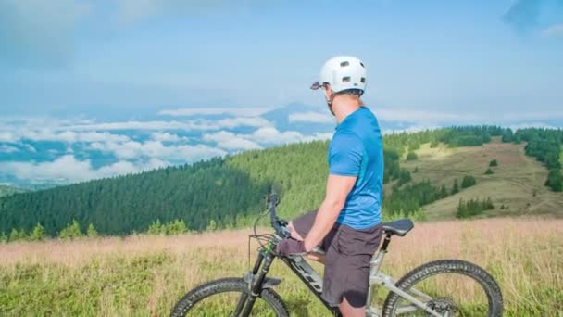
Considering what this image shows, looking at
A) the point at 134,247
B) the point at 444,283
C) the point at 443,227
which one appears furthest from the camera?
the point at 443,227

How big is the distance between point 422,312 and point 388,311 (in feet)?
1.45

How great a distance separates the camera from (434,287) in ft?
18.2

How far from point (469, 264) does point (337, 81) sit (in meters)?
2.62

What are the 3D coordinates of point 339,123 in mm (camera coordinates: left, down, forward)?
(-497, -298, 4316)

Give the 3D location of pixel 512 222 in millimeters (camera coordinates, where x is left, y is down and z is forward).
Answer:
(-10990, 3061, 23922)

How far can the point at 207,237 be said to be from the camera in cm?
2952

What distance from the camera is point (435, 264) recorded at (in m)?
5.34

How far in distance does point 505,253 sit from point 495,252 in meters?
0.28

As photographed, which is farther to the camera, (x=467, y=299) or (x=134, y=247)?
(x=134, y=247)

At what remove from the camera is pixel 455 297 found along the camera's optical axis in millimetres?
5891

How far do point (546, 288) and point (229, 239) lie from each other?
20497 mm

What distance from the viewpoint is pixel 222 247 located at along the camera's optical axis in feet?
66.0

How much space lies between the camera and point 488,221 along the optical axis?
32625mm

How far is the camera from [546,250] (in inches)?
461

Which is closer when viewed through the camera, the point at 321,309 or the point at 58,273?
the point at 321,309

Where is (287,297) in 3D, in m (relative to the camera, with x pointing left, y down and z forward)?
(-0.09, 2.16, 7.86)

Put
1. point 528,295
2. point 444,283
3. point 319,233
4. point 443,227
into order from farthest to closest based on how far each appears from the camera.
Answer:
1. point 443,227
2. point 528,295
3. point 444,283
4. point 319,233

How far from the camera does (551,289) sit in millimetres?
7227

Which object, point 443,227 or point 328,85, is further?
point 443,227

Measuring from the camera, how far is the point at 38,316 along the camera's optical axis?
25.8 ft

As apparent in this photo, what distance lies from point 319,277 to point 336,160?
4.63ft

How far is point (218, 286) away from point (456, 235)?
15.7 m
